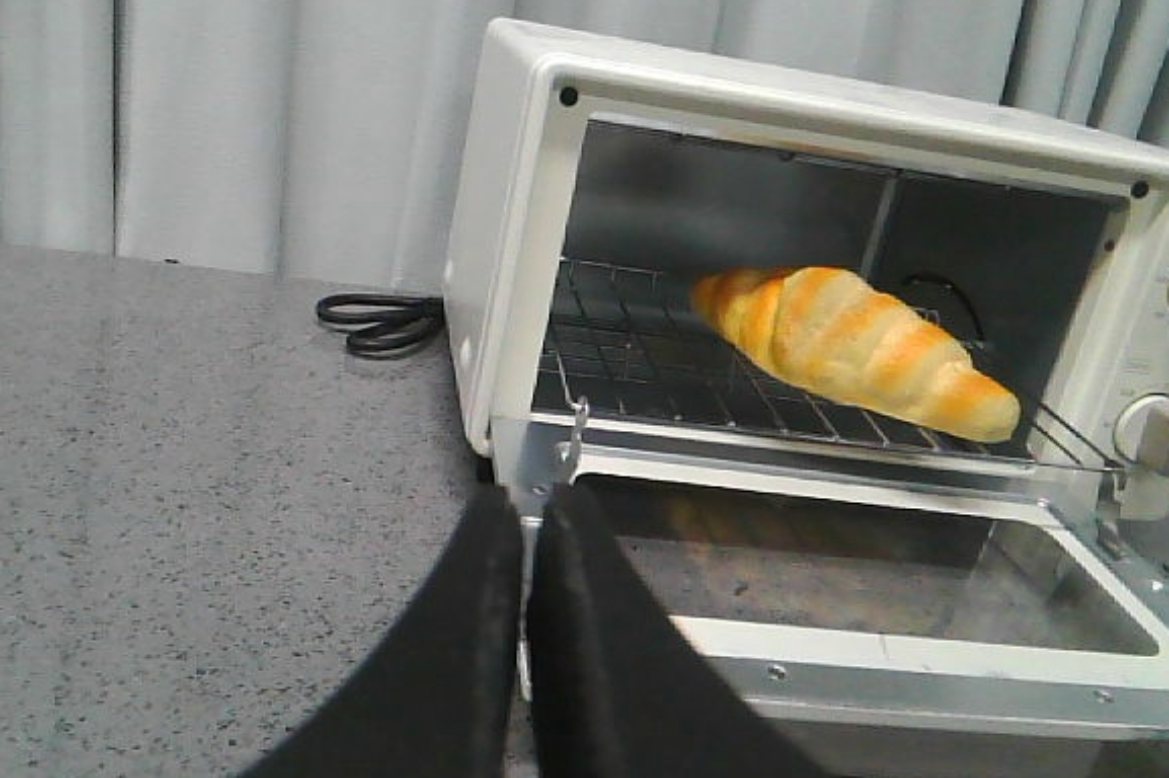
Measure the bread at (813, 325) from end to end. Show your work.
Actual span ≈ 15.2 cm
Edge pixels: (703, 279), (1018, 410)
Apparent span = √((1018 − 703)² + (410 − 279)²) = 341 px
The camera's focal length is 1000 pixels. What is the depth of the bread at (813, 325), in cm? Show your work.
Distance = focal length × actual span / apparent span = 1000 × 15.2 / 341 = 44.6 cm
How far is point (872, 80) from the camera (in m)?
0.73
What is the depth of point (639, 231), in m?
0.67
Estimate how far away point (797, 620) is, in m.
0.41
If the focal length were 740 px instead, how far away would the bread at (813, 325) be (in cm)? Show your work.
Distance = focal length × actual span / apparent span = 740 × 15.2 / 341 = 33.0 cm
